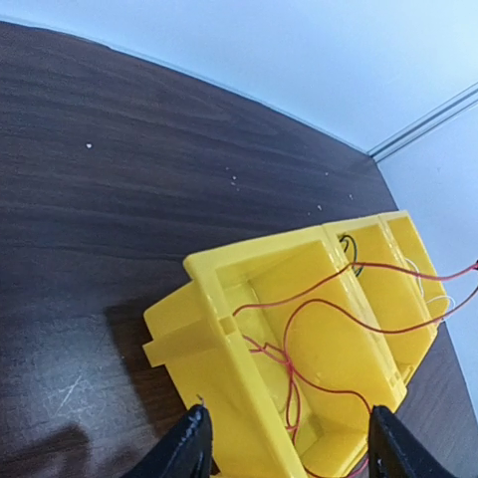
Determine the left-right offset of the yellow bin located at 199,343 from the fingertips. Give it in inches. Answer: 1.7 inches left to line up with the yellow bin located at 199,343.
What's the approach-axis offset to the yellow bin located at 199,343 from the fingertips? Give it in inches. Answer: About 2.1 inches.
